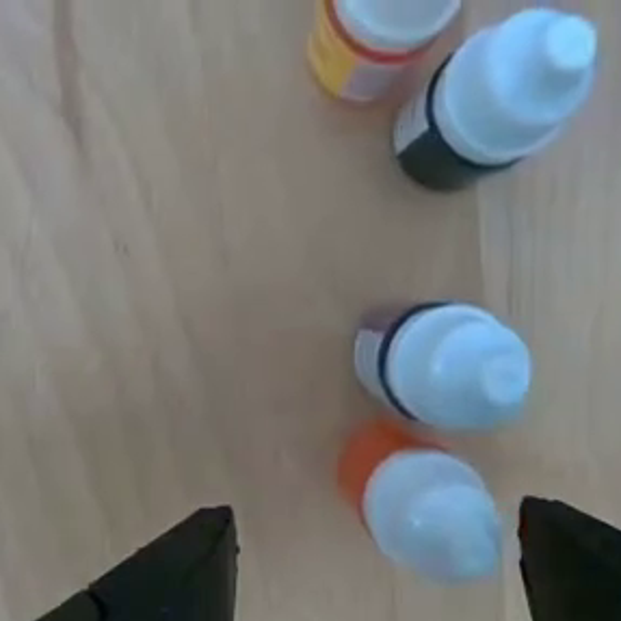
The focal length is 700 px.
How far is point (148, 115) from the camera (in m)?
0.119
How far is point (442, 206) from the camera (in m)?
0.127
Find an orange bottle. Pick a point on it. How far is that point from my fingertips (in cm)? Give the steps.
Where the fingertips would meet: at (373, 520), depth: about 11.0 cm
Orange bottle: at (427, 509), depth: about 9.2 cm
Forward = object depth - fingertip depth = 9.2 - 11.0 = -1.8 cm
Right of the fingertips: about 0.5 cm
Down from the fingertips: about -0.4 cm
Straight-line distance = sqrt(forward^2 + right^2 + down^2) = sqrt((-1.8)^2 + 0.5^2 + (-0.4)^2) = 1.9 cm
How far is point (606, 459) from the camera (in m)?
0.138
